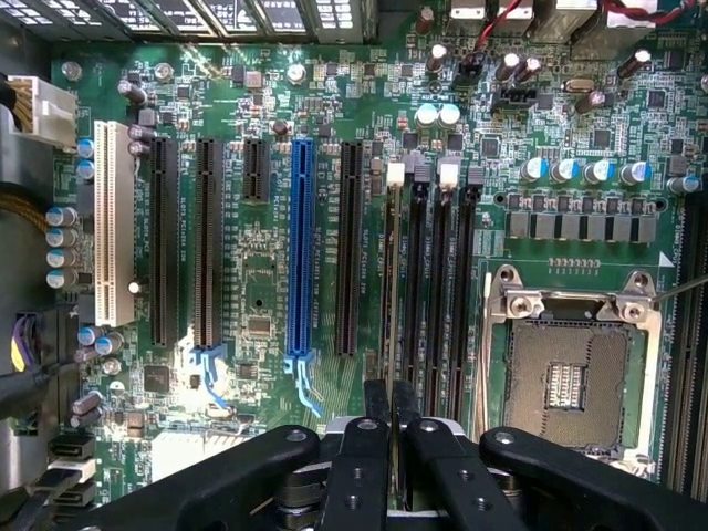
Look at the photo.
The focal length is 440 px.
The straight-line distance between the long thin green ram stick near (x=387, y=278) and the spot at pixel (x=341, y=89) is 8.2 centimetres.
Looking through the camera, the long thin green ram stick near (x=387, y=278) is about 18.6 centimetres away.
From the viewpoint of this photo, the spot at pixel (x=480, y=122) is 18.1 centimetres away.
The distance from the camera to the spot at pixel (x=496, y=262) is 18.5 centimetres.
